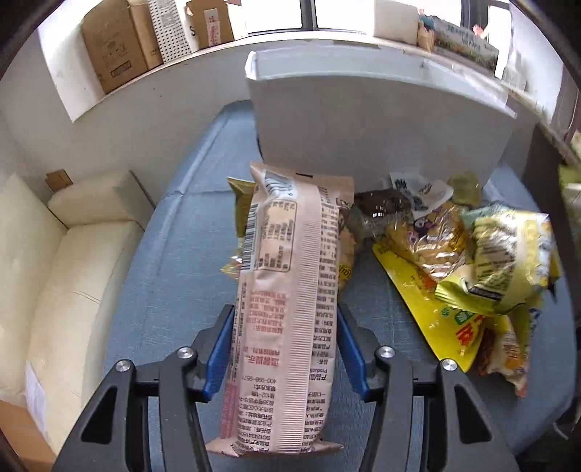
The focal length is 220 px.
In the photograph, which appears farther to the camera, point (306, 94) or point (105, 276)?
point (105, 276)

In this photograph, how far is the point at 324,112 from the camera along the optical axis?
0.13 m

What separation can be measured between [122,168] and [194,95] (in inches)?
14.93

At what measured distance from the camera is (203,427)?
11.4 cm

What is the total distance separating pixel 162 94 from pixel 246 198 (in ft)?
1.49

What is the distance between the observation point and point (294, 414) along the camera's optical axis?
0.07m

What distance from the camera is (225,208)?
0.21m

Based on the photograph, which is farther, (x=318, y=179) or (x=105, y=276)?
(x=105, y=276)

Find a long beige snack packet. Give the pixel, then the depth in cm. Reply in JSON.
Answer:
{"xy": [290, 272], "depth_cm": 9.5}

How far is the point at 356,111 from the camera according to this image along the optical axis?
0.13 m

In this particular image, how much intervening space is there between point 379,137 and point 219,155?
205 mm

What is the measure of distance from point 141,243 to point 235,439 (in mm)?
217

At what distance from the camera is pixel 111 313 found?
472 mm

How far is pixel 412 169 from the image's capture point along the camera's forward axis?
0.18 metres

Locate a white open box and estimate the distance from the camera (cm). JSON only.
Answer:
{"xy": [363, 127], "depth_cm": 14.4}

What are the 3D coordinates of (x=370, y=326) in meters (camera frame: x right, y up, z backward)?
(0.059, -0.053, -0.144)

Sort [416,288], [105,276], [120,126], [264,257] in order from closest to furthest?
[264,257], [416,288], [120,126], [105,276]

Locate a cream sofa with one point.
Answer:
(54, 272)

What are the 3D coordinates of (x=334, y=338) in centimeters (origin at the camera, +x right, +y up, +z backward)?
(2.1, -3.7, -8.9)

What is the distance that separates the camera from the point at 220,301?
16.5cm
